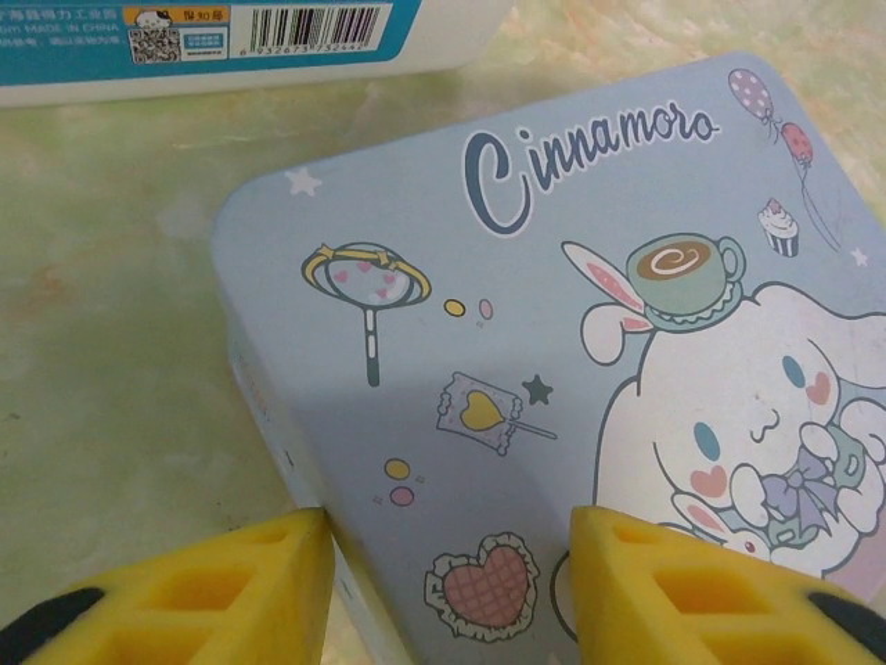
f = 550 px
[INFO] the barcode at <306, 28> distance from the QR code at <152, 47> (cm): 4
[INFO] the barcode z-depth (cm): 16
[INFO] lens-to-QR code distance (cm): 14
